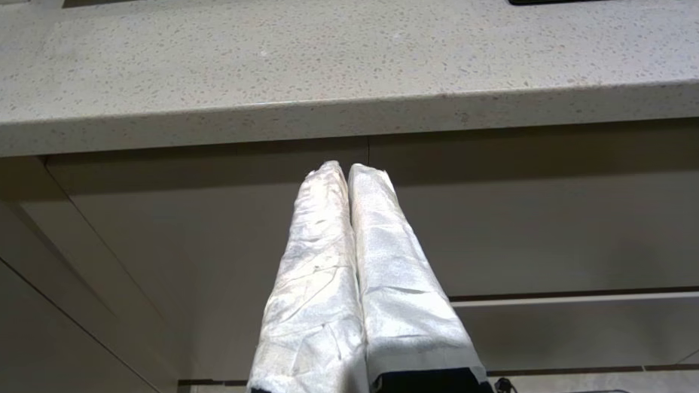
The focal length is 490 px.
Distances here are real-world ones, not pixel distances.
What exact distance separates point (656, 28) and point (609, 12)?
3.5cm

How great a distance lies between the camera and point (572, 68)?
14.64 inches

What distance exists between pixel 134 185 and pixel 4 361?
0.756ft

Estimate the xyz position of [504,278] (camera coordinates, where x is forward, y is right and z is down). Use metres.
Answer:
(0.593, 0.180, 0.097)

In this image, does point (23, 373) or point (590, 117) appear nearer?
point (590, 117)

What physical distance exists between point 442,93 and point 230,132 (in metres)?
0.16

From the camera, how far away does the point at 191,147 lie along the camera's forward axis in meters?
0.40

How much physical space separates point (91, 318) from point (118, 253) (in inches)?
6.05

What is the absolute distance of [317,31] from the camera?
401mm

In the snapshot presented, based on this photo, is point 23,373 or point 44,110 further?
point 23,373

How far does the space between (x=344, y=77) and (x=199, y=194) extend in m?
0.18

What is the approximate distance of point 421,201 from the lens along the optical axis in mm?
472

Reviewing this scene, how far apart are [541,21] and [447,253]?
249mm

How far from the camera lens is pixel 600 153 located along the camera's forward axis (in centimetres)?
43.0

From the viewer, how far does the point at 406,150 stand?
0.42m

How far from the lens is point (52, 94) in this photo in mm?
364

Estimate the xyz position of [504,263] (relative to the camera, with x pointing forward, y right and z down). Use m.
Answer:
(0.566, 0.171, 0.076)

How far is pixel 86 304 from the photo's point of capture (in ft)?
1.98

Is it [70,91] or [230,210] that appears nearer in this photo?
[70,91]

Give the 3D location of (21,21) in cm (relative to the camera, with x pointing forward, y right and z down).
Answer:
(41.8, -29.7, -15.9)

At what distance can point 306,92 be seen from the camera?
36.1cm
